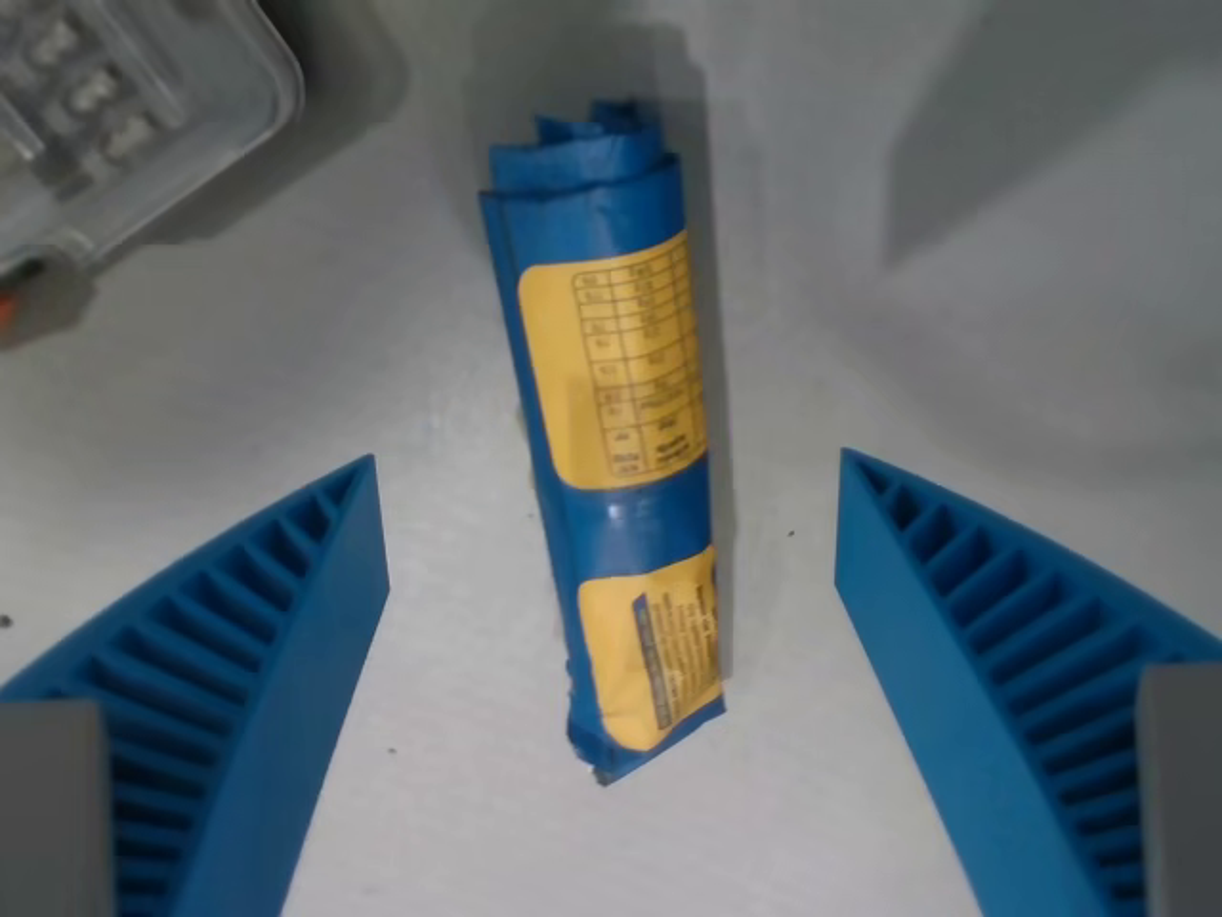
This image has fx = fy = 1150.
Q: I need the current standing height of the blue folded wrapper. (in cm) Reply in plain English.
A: I'd say 2.8 cm.
